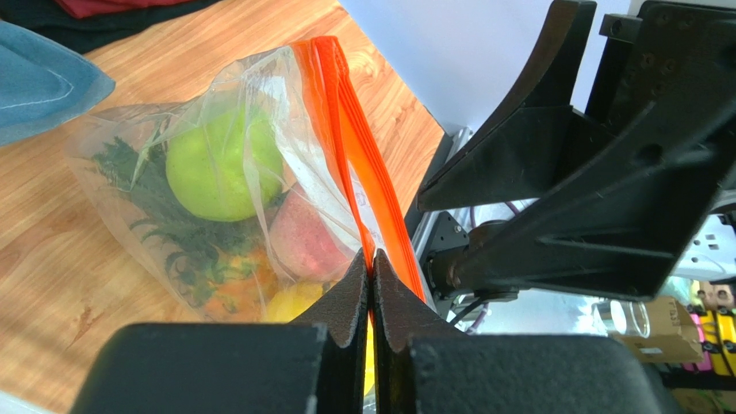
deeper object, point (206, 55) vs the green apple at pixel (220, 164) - point (206, 55)
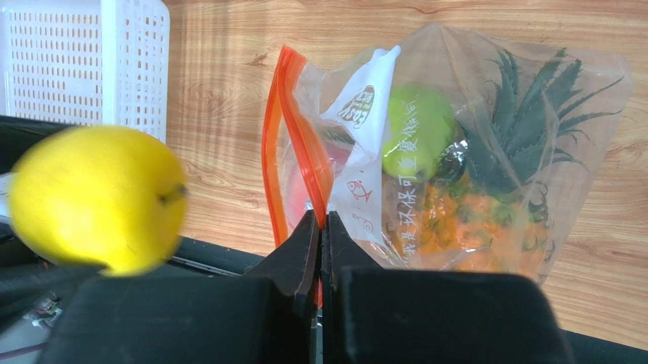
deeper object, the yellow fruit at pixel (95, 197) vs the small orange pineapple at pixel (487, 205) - the small orange pineapple
